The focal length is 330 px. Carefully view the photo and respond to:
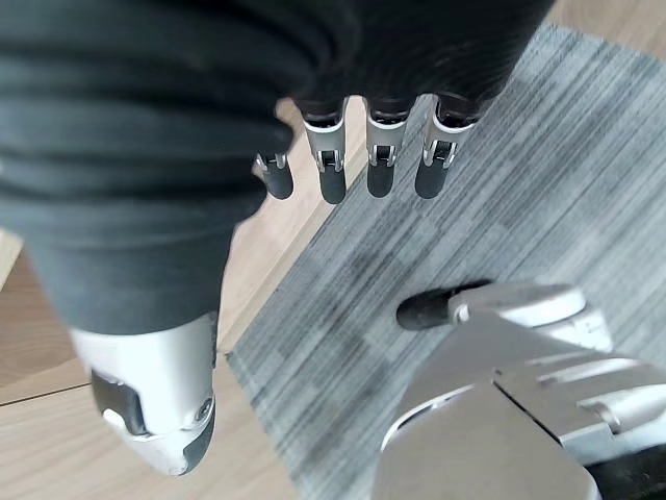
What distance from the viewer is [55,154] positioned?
3.7 centimetres

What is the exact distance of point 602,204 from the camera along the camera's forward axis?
0.525 meters

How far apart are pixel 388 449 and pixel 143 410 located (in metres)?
0.146

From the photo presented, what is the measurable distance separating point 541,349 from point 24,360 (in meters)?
0.475

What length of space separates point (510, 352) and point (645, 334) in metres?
0.484

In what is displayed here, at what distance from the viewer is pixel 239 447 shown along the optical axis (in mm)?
559

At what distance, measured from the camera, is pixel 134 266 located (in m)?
0.046

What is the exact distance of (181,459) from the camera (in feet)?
0.283

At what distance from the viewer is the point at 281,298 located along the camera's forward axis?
70.8 cm

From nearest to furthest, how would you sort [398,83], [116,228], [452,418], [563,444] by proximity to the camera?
1. [116,228]
2. [398,83]
3. [563,444]
4. [452,418]

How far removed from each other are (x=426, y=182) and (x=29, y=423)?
452mm

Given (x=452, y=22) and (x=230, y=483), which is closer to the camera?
(x=452, y=22)

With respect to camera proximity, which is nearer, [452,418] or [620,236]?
[452,418]

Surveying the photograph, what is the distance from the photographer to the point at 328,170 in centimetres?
16.5

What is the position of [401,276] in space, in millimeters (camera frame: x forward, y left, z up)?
(627, -162, -22)

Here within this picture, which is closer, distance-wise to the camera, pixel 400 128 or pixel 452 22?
pixel 452 22

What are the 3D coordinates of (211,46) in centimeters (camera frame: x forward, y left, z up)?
(3.8, 1.2, 2.5)

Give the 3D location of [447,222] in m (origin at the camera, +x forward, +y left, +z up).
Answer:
(0.605, -0.243, 0.079)

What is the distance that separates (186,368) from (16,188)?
0.039 metres

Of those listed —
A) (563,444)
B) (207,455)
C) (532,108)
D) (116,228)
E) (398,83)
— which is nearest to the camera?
(116,228)

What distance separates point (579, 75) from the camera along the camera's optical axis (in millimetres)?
548

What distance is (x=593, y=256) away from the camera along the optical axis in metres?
0.525

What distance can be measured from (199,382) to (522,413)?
0.146m
